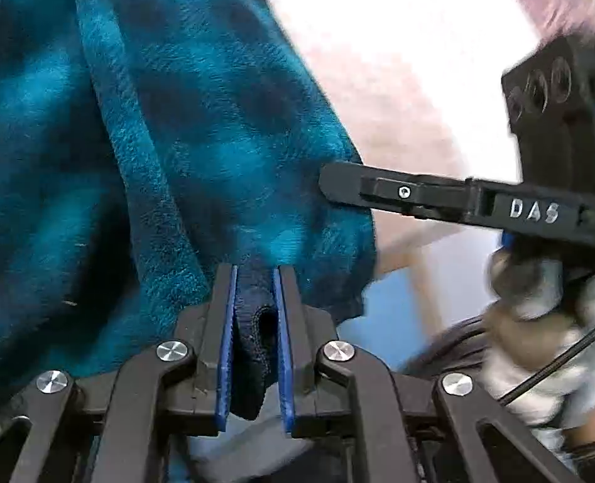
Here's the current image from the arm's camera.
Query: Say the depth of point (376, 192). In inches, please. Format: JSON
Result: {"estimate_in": 5.9}
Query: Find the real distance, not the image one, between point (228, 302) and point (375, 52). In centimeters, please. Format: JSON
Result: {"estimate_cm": 48.1}
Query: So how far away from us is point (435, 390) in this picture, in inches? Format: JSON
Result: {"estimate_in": 2.9}
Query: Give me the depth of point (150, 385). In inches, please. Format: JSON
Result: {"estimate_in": 2.7}
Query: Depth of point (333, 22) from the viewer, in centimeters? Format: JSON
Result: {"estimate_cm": 39.2}
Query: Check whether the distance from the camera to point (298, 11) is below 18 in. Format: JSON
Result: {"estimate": true}
